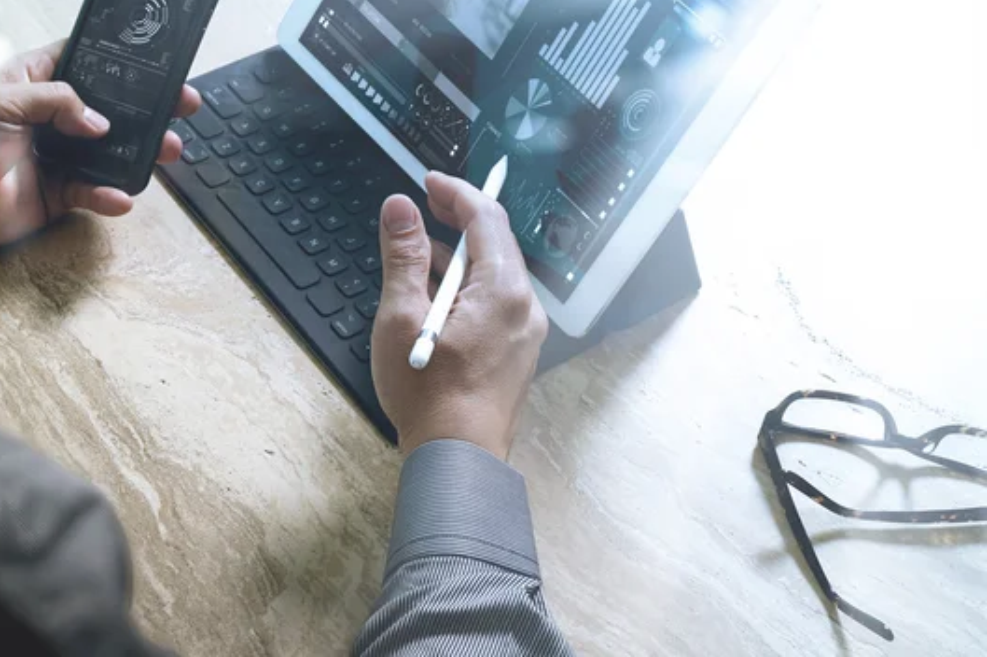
What distance is there between the keyboard key at pixel (271, 239) and the black smartphone at pixel (135, 53)?
Answer:
~14.1 cm
how big is the black tablet keyboard lengthwise
Answer:
~25.5 cm
Estimate the actual length of the keyboard key at pixel (271, 239).
Answer:
~8.0 cm
Tell me the distance from the viewpoint to the keyboard key at pixel (271, 239).
Answer:
~94.1 cm
In this picture, how far from the camera is the black smartphone?
Answer:
~93.4 cm
